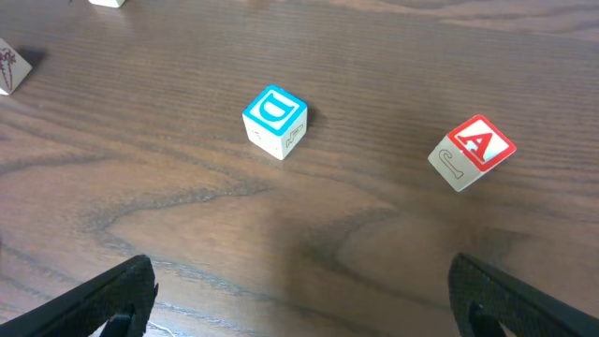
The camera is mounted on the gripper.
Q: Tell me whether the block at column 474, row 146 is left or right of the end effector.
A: right
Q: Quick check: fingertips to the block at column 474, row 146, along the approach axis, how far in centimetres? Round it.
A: ~9 centimeters
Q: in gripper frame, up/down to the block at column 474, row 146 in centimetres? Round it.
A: up: 1 centimeter
